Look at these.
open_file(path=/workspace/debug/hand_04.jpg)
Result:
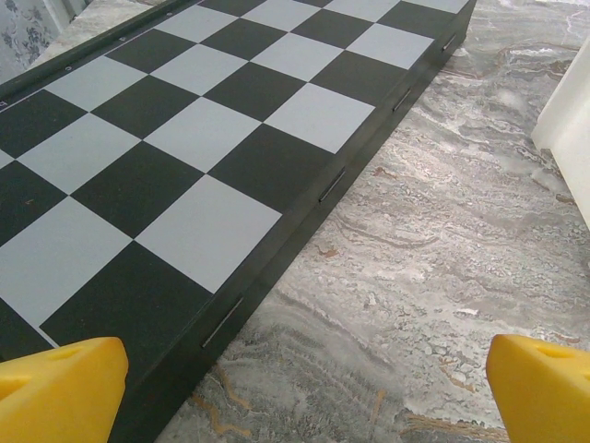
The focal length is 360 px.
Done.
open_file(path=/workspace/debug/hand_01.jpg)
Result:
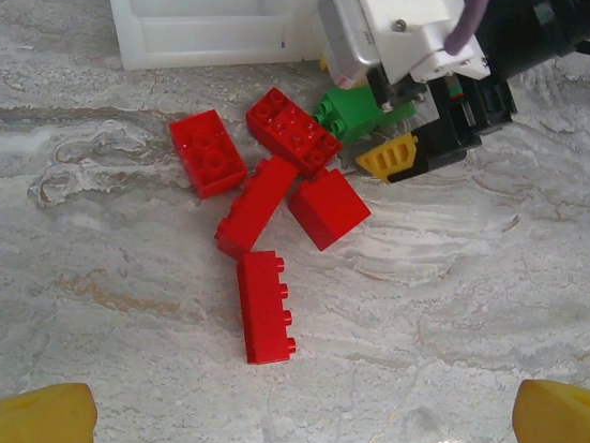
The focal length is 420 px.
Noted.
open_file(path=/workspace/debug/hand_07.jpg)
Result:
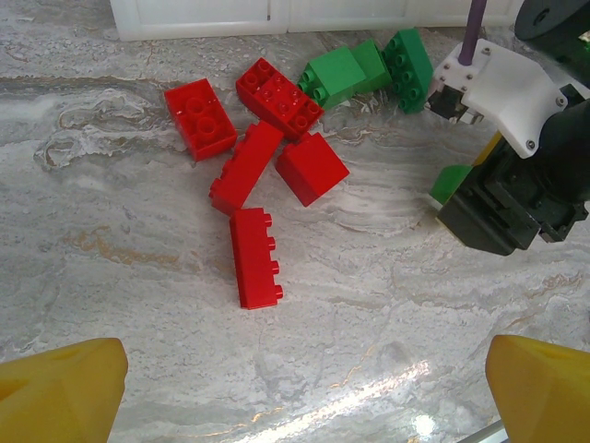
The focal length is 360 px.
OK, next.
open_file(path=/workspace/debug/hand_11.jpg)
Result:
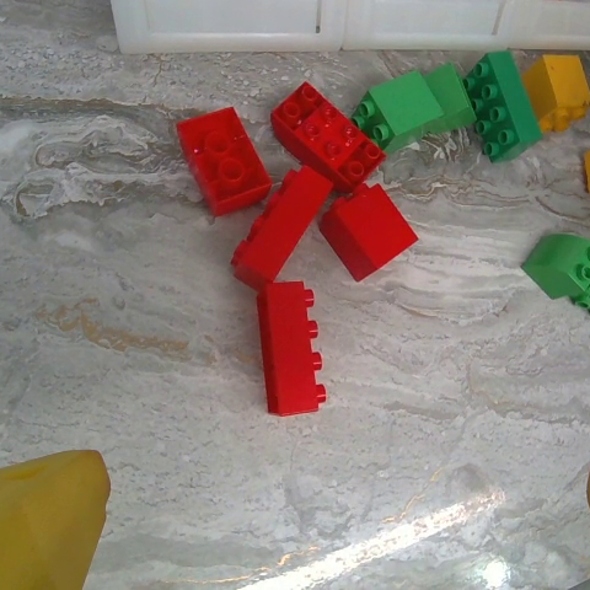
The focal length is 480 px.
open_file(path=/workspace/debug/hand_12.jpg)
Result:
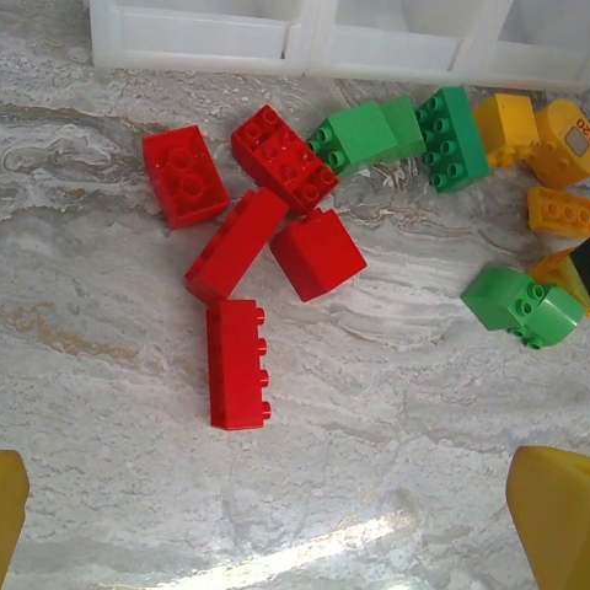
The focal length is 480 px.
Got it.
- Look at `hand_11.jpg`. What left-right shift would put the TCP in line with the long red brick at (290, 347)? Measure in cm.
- left: 2.6 cm
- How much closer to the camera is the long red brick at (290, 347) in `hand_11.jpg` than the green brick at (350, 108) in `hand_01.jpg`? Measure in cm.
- 5.9 cm
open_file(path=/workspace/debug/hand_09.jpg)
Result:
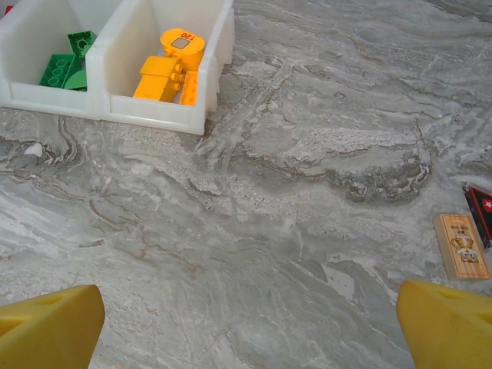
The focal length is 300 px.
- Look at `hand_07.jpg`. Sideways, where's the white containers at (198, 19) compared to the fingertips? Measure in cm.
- left: 7.5 cm
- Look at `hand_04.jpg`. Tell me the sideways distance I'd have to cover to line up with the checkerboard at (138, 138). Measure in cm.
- left: 7.8 cm
